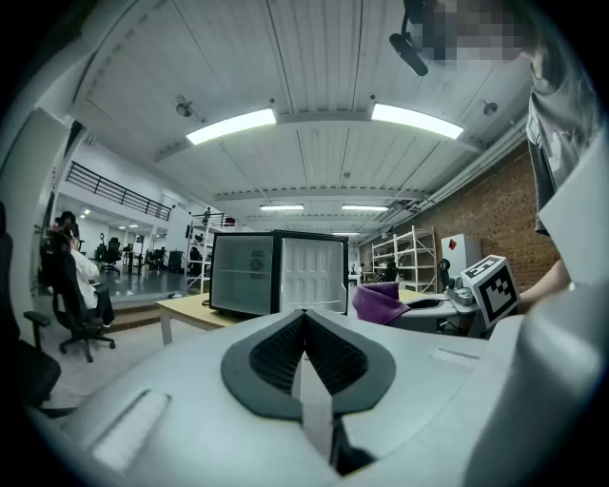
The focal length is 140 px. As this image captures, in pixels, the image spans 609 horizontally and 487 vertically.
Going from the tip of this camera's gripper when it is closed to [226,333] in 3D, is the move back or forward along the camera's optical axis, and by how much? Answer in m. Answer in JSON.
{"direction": "back", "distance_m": 0.041}

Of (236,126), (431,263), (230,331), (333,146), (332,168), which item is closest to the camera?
(230,331)

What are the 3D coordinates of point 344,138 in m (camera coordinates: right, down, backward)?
(0.594, -1.480, -1.744)

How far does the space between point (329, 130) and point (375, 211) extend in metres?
2.879

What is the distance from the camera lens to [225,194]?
11.303ft

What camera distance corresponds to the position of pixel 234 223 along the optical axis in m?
4.801

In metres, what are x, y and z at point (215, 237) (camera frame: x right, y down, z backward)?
(-0.514, -0.027, -0.766)

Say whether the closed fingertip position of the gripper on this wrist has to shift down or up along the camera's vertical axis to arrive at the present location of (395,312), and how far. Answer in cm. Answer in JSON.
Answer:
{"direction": "down", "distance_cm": 4.7}

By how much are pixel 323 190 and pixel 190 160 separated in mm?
2788

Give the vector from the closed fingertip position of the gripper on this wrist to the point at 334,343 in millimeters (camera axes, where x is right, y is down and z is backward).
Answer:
(10, 6, 38)

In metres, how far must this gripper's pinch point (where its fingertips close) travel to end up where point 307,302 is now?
0.616

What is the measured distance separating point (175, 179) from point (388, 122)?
3.738 m

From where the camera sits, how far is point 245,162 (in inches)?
90.05

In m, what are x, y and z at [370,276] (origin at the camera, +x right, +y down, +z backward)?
(2.207, 1.127, -4.381)

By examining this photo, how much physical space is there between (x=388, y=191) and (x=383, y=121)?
7.017ft

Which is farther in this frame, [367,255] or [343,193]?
[367,255]

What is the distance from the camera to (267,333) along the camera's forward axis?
0.238ft

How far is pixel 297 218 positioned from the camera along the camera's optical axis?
4.578 metres

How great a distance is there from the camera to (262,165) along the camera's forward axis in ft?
7.950

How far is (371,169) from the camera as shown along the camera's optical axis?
7.793 feet

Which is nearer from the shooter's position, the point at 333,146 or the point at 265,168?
the point at 333,146

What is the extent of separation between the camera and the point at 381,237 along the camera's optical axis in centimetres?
433.7

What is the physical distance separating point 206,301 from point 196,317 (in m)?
0.230

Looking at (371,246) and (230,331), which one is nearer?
(230,331)

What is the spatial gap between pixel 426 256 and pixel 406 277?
817mm

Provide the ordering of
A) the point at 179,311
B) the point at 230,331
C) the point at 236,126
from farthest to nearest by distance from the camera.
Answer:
1. the point at 236,126
2. the point at 179,311
3. the point at 230,331

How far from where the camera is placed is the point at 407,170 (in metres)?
2.222
